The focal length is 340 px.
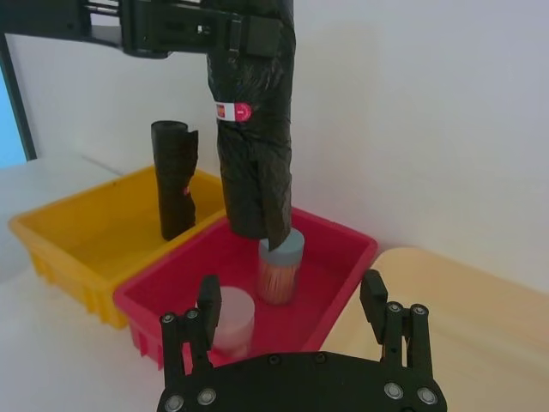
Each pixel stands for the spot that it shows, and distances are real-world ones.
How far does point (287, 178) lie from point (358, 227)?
9.60 inches

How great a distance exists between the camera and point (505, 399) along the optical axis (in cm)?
32.4

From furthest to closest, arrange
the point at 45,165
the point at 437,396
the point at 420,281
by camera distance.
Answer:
the point at 45,165 → the point at 420,281 → the point at 437,396

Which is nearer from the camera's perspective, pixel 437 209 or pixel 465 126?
pixel 465 126

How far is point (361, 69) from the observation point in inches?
14.36

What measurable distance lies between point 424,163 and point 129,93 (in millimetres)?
474

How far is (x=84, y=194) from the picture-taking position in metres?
0.443

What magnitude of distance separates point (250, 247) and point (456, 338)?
27.2 centimetres

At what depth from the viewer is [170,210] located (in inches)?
17.89

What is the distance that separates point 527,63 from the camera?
0.955 feet

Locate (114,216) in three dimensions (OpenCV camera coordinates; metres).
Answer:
(-0.234, 0.015, 0.486)

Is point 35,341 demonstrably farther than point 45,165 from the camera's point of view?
No

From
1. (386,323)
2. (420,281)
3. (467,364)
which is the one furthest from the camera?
(420,281)

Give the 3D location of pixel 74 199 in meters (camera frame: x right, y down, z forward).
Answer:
(-0.261, -0.008, 0.433)

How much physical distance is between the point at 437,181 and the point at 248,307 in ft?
0.812

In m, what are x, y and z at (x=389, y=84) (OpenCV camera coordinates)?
(0.121, -0.129, 0.356)

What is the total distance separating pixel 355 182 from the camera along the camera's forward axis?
0.423 m

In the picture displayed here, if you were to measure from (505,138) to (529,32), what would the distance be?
9.1 centimetres

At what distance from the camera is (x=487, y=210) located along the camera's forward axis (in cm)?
35.6

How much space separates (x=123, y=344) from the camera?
1.096 ft

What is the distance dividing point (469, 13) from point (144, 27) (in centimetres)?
29.3

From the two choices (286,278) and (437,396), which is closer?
(437,396)

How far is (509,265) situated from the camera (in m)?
0.366
